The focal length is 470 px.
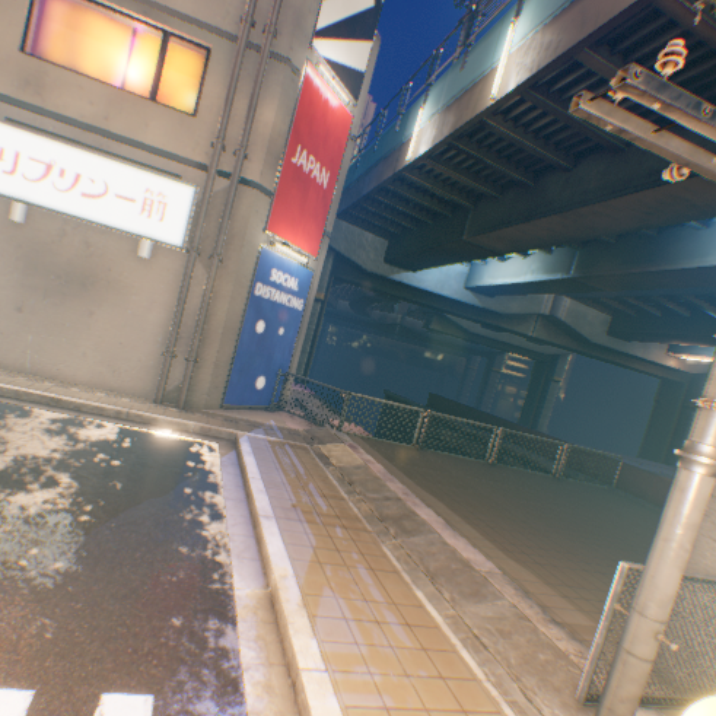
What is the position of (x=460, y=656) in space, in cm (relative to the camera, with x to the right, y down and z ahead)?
(93, 276, 426)

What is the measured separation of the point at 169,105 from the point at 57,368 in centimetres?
685

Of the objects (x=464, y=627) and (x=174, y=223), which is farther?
(x=174, y=223)

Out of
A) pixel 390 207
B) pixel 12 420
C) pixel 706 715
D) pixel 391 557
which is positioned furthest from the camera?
pixel 390 207

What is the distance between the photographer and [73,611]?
3.60m

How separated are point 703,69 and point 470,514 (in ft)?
31.7

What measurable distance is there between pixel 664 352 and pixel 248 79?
34.3m

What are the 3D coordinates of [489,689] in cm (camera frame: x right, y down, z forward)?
(110, 282, 393)

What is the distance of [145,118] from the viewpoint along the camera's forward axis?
34.8 feet

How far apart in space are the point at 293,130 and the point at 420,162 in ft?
19.9

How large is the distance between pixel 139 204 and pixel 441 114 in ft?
32.7

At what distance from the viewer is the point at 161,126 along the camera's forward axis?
10722 millimetres

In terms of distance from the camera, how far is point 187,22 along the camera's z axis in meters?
10.7

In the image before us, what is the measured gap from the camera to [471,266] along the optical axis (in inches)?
1145

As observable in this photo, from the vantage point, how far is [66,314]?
10411mm

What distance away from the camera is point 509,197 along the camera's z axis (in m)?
17.0

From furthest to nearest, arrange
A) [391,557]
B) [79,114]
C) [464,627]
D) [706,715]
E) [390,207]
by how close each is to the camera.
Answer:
[390,207] → [79,114] → [391,557] → [464,627] → [706,715]

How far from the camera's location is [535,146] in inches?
549

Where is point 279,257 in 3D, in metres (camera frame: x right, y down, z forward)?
(-2.21, -2.73, 12.80)

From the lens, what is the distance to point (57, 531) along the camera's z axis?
468cm

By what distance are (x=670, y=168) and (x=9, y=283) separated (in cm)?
1194

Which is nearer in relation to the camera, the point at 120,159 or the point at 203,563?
the point at 203,563
